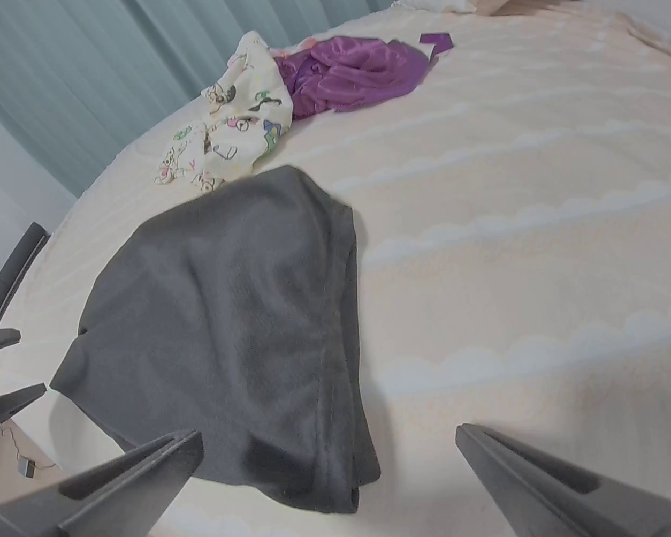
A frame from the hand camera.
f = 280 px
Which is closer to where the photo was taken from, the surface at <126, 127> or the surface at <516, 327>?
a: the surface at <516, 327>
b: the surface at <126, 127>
a: the surface at <516, 327>

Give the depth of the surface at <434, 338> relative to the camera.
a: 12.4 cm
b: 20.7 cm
a: 12.4 cm

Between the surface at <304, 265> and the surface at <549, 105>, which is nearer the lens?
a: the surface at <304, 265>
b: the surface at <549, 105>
a: the surface at <304, 265>

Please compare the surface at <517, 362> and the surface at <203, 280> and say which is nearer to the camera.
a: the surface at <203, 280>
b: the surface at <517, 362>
b: the surface at <517, 362>

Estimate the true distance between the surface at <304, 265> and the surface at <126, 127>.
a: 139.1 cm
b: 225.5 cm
b: 225.5 cm

